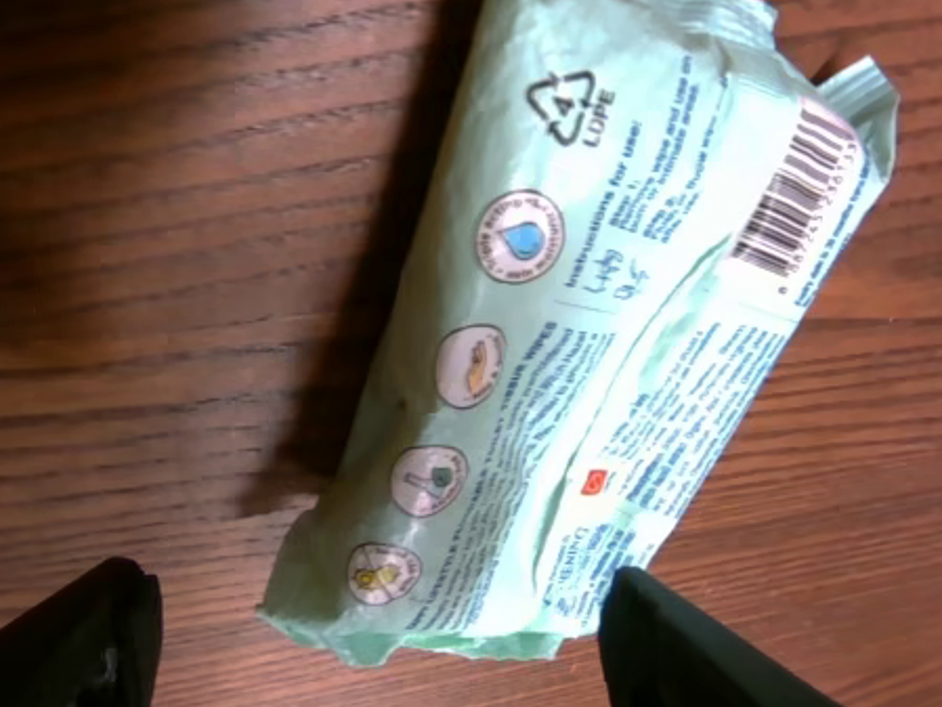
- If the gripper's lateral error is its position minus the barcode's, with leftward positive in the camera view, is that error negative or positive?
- Positive.
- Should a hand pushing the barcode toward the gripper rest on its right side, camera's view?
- Yes.
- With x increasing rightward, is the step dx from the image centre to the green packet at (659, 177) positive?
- Yes.
